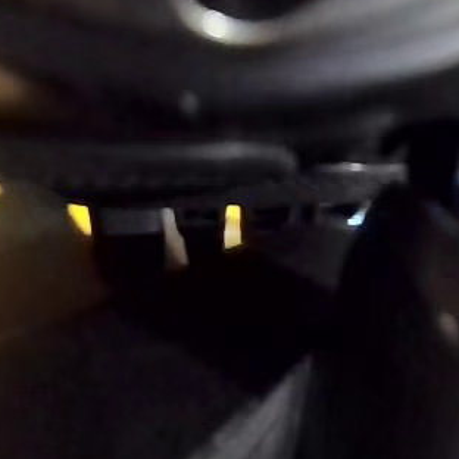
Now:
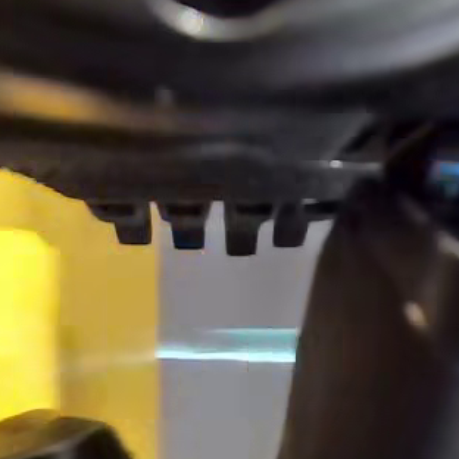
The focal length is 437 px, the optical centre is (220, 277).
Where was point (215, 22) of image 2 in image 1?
moved
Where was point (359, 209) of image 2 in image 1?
on the gripper
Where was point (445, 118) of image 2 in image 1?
on the gripper
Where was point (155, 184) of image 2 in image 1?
on the gripper
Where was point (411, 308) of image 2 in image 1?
on the gripper
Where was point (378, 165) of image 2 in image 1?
on the gripper
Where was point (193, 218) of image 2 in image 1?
on the gripper
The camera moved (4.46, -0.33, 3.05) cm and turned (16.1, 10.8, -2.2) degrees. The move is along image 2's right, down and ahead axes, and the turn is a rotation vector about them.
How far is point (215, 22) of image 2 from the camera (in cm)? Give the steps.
Same point in image 1: it moved, so can't triangulate
Depth ≈ 4.7 cm
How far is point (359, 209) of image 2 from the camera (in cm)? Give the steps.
Same point in image 1: it moves with the camera, so can't triangulate
Depth ≈ 6.6 cm
